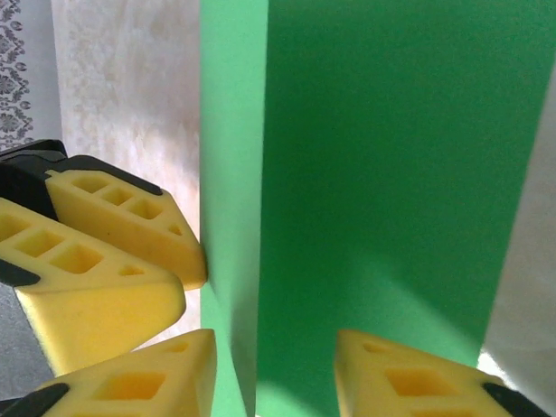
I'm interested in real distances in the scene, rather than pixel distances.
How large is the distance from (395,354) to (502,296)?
0.035 m

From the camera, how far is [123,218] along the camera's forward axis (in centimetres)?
11.8

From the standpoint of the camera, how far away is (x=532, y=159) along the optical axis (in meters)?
0.080

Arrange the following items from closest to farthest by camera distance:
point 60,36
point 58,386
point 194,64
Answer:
point 58,386 < point 194,64 < point 60,36

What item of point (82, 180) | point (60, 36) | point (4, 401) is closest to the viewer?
point (4, 401)

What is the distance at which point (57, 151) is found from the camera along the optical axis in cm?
16.2

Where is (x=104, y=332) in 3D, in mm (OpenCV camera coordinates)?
(-46, 33, 94)

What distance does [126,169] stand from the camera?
0.321 meters

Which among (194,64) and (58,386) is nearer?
(58,386)

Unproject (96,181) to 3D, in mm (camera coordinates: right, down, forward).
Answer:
(-68, -10, 132)

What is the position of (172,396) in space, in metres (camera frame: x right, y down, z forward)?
(-0.018, 0.032, 0.060)

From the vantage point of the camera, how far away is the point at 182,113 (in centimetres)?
21.7

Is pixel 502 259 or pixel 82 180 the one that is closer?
pixel 502 259

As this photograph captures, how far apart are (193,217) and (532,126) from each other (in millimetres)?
180

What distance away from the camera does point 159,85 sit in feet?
0.786

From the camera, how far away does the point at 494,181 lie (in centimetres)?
8.5

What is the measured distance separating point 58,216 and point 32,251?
3.2 cm

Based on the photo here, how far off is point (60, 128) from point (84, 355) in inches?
25.54

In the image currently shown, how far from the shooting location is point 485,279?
0.296ft

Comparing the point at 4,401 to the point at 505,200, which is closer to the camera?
the point at 505,200

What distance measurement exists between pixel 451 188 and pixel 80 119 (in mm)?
485

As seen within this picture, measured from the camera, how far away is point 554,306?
0.080 m

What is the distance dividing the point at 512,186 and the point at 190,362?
82 mm
